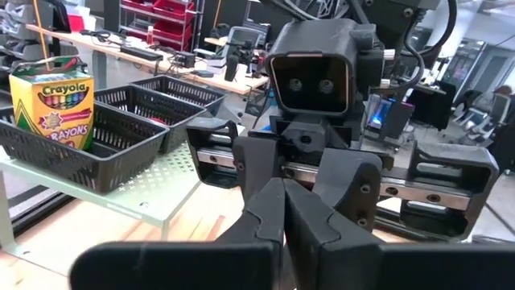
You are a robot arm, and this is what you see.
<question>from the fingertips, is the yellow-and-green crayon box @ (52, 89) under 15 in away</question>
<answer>yes</answer>
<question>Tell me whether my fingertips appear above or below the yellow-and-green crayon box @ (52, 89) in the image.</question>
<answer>below</answer>
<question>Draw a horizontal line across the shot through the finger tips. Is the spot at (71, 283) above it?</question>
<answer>no</answer>
